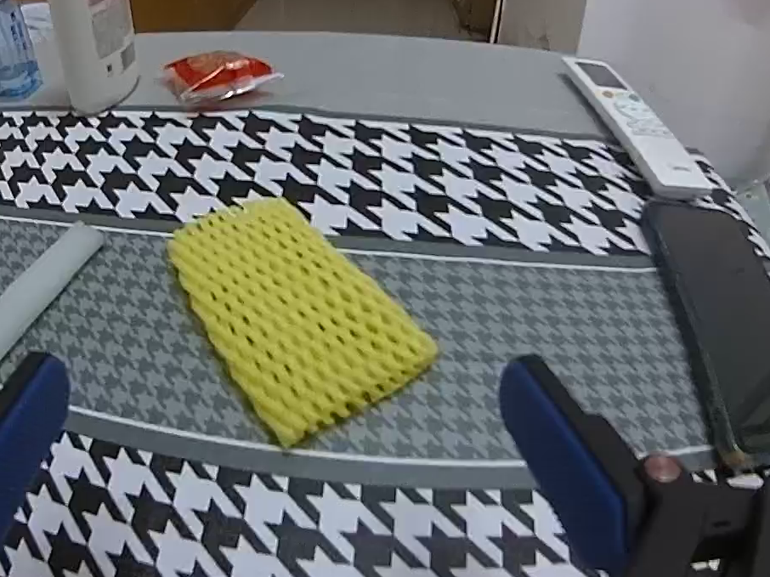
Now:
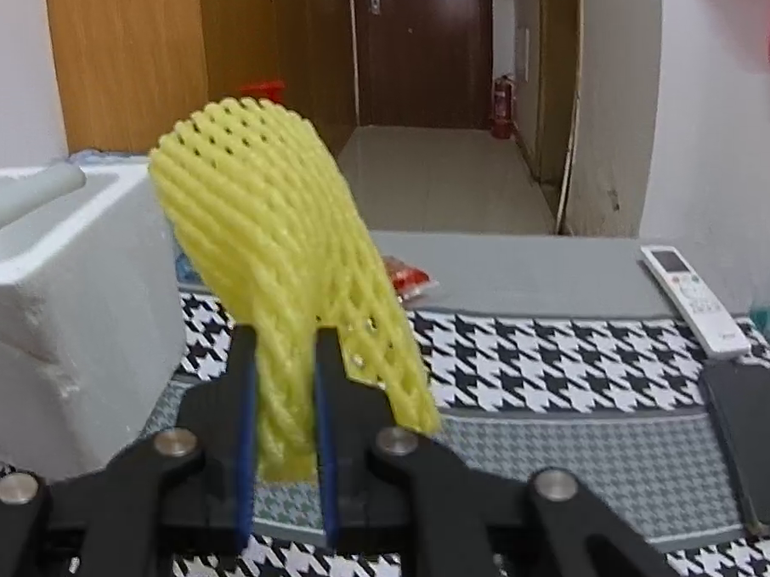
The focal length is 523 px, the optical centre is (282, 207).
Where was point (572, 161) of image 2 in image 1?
[502, 7]
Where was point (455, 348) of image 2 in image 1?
[292, 153]
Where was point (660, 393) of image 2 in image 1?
[586, 230]
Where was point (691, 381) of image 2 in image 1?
[631, 221]
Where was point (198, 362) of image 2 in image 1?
out of view
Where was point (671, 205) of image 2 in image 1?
[608, 54]
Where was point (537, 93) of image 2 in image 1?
out of view
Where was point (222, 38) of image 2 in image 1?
out of view
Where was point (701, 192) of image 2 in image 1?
[642, 45]
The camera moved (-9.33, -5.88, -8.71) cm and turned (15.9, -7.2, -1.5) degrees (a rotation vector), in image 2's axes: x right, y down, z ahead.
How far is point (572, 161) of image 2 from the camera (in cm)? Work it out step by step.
Match in image 1: (502, 7)
Lens distortion: too large to triangulate
Estimated depth ≈ 191.8 cm
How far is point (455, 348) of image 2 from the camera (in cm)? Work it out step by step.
Match in image 1: (292, 153)
Lens distortion: too large to triangulate
Estimated depth ≈ 39.0 cm
